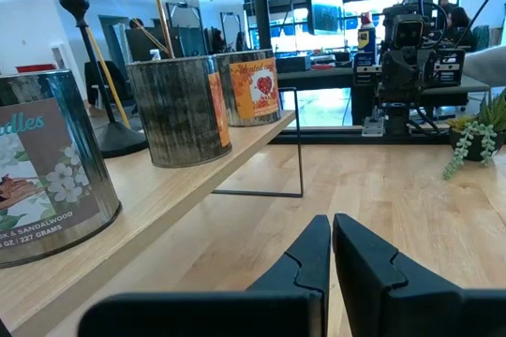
Could you estimate how far the orange label seen at (254, 73) is from the fingertips of the gripper?
29.2 centimeters.

